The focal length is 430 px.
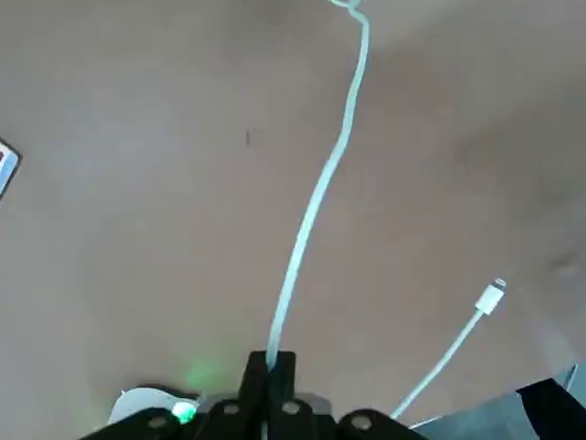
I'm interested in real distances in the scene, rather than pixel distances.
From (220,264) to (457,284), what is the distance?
0.342 meters

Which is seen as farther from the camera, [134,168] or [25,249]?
[25,249]

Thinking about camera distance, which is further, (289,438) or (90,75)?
(90,75)

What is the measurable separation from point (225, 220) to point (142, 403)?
13.39 inches

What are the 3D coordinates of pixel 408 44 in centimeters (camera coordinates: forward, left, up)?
(52.8, -14.2, 21.5)

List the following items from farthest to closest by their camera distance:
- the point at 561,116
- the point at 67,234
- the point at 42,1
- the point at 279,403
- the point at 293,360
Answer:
the point at 67,234 > the point at 42,1 > the point at 561,116 > the point at 293,360 > the point at 279,403

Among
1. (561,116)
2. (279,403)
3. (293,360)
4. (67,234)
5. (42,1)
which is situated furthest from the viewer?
(67,234)

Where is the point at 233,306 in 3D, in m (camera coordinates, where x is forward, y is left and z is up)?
(0.644, 0.090, -0.131)

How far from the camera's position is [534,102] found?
0.528 metres

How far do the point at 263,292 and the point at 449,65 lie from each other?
394mm

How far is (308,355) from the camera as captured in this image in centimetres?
65.0

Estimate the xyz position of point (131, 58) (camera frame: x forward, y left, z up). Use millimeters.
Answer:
(570, 213, 213)

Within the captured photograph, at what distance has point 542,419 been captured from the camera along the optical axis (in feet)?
3.591

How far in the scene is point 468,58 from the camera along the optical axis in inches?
20.63

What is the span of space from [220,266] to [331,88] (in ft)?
0.967

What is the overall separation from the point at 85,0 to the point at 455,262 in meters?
0.602

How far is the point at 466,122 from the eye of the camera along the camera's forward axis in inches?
21.35

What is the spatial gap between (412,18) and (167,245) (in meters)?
0.448

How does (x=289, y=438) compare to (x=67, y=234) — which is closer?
(x=289, y=438)

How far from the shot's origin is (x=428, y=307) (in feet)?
1.998

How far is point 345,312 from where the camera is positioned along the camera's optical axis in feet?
2.052

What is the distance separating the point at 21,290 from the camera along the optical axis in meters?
0.680

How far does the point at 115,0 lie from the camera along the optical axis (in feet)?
1.821
